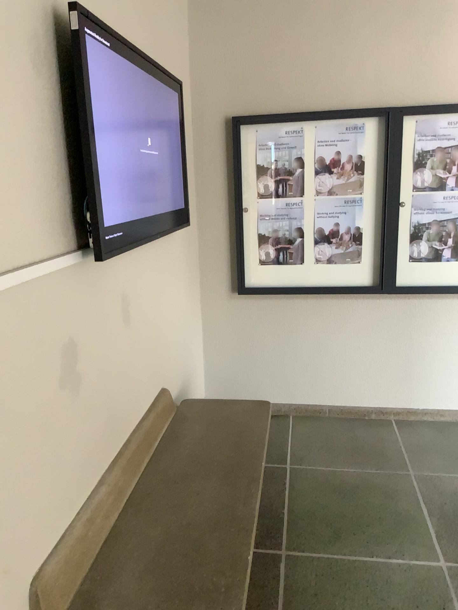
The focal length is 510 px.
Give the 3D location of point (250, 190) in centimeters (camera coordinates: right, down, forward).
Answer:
(14, -69, 325)

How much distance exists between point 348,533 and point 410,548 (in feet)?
0.88

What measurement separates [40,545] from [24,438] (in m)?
0.34

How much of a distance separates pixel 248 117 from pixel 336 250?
1.01 metres

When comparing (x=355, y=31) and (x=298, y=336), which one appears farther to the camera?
(x=298, y=336)

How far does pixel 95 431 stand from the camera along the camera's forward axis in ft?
5.83

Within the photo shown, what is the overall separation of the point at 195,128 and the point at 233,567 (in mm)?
2563

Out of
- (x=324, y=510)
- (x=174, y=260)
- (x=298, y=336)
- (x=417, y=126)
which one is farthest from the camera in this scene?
(x=298, y=336)

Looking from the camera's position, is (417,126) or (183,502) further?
(417,126)

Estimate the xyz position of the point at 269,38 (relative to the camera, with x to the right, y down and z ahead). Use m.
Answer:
(0.25, -1.56, 3.05)

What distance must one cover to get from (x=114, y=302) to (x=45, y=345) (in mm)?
570

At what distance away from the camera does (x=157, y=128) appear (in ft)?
7.29

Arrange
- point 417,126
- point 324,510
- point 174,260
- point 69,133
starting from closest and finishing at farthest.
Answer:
1. point 69,133
2. point 324,510
3. point 174,260
4. point 417,126

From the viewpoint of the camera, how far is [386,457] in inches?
116

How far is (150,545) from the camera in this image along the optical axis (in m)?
1.66

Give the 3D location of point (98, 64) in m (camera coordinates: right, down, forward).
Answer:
(-0.42, -0.75, 1.63)

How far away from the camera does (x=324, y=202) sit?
322 centimetres

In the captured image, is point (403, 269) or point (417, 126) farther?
point (403, 269)

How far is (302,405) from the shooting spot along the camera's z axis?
3551mm

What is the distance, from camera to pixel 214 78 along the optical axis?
3143mm

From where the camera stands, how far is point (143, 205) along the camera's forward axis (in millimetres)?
2012

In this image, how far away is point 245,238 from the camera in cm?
333

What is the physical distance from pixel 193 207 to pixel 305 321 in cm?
107
